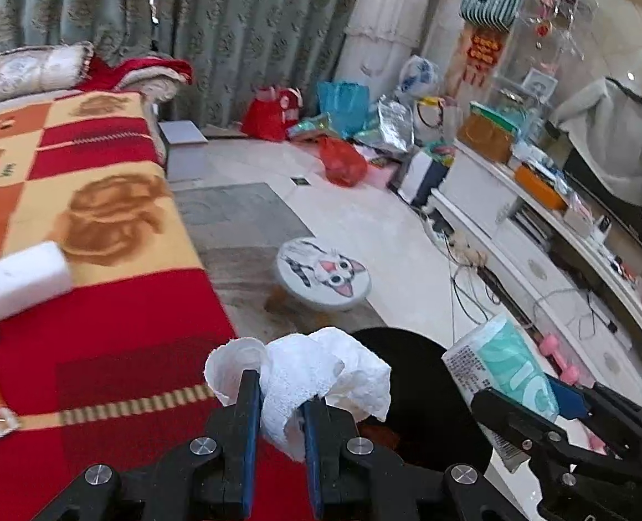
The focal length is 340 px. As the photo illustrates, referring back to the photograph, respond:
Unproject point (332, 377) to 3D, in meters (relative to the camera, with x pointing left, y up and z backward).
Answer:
(-0.005, -0.042, -0.119)

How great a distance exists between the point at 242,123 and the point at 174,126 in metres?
0.741

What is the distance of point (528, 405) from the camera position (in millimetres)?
135

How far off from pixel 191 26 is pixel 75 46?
2.306 ft

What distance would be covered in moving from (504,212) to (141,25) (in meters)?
1.967

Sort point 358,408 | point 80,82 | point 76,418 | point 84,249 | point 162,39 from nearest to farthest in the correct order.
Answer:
point 358,408 < point 76,418 < point 84,249 < point 80,82 < point 162,39

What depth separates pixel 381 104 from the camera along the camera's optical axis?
5.979 feet

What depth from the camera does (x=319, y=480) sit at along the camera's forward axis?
0.215 feet

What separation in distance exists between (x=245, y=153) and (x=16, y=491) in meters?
1.836

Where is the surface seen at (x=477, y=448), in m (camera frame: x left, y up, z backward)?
(-0.163, -0.178, -0.277)

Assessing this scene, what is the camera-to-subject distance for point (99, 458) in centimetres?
16.0

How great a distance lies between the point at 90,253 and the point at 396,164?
184.5cm

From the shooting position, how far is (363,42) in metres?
1.863

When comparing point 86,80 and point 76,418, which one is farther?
point 86,80

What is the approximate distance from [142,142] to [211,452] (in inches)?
23.80

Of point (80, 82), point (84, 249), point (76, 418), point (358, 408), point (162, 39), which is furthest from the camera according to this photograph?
point (162, 39)

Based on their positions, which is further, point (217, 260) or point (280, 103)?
point (280, 103)

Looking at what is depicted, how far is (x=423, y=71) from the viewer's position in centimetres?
175.9

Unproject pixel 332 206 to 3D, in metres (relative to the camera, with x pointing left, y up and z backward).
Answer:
(-0.056, 0.247, -1.561)

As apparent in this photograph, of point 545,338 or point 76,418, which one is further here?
point 545,338

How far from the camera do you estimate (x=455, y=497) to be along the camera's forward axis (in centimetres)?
5.6

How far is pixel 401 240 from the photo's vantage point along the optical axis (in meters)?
1.521

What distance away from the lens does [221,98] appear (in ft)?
6.206
